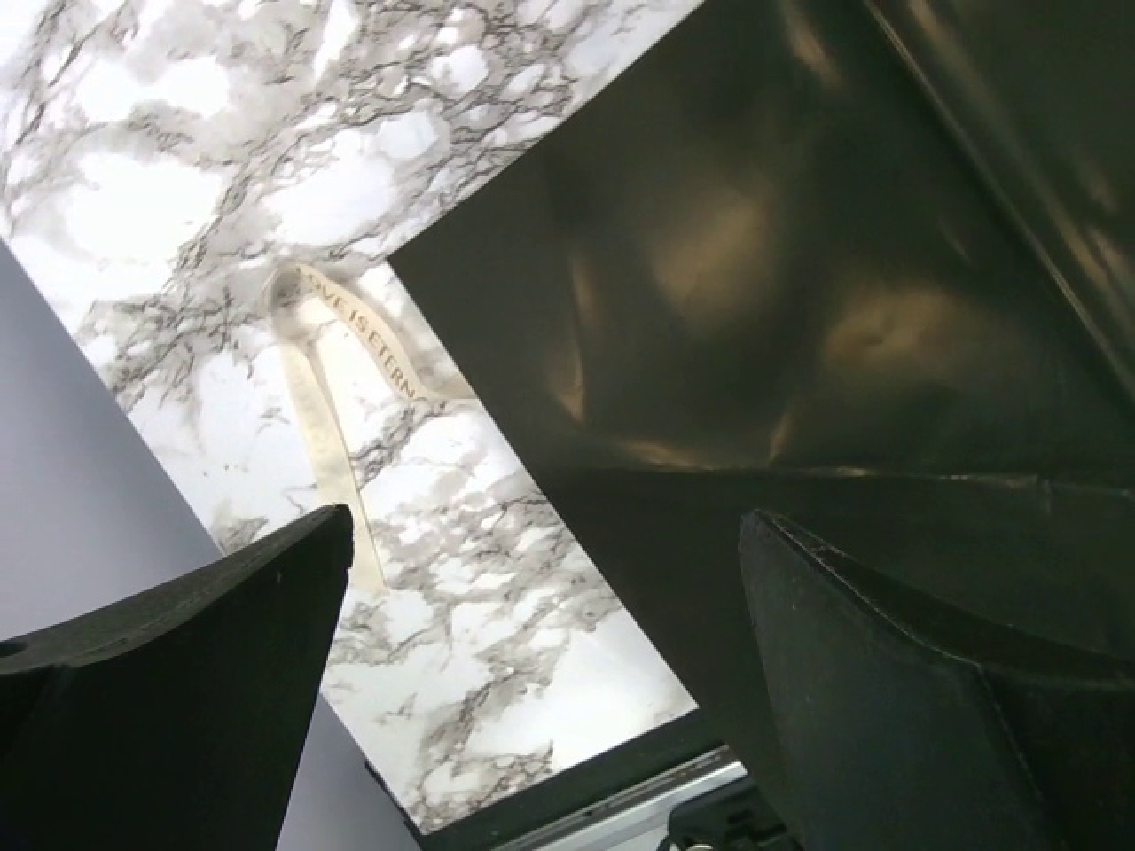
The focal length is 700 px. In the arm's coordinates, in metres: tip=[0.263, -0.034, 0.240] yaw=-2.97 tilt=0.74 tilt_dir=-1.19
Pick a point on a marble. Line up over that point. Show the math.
Marble: at (195, 142)
Spot straight below the gripper: (635, 409)
Error right in the picture: about -0.249 m
Error up in the picture: about 0.146 m
Picture right, in the arm's axes = (cos(yaw), sin(yaw)) = (cos(-2.97), sin(-2.97)) = (-0.985, -0.171)
Picture up, in the arm's axes = (-sin(yaw), cos(yaw)) = (0.171, -0.985)
Move = error right * picture right + error up * picture up = -0.249 * (-0.985, -0.171) + 0.146 * (0.171, -0.985) = (0.270, -0.101) m
New position = tip + move = (0.263, -0.034) + (0.270, -0.101) = (0.533, -0.135) m
Distance to move = sqrt(0.270^2 + (-0.101)^2) = 0.288 m
Lined up before moving (within 0.02 m)? 0.288 >= 0.02, so no
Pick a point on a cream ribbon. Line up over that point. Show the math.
Cream ribbon: at (309, 389)
Spot straight below the gripper: (635, 409)
Error right in the picture: about -0.191 m
Error up in the picture: about 0.007 m
Picture right, in the arm's axes = (cos(yaw), sin(yaw)) = (cos(-2.97), sin(-2.97)) = (-0.985, -0.171)
Picture up, in the arm's axes = (-sin(yaw), cos(yaw)) = (0.171, -0.985)
Move = error right * picture right + error up * picture up = -0.191 * (-0.985, -0.171) + 0.007 * (0.171, -0.985) = (0.189, 0.026) m
New position = tip + move = (0.263, -0.034) + (0.189, 0.026) = (0.452, -0.008) m
Distance to move = sqrt(0.189^2 + 0.026^2) = 0.191 m
Lined up before moving (within 0.02 m)? 0.191 >= 0.02, so no
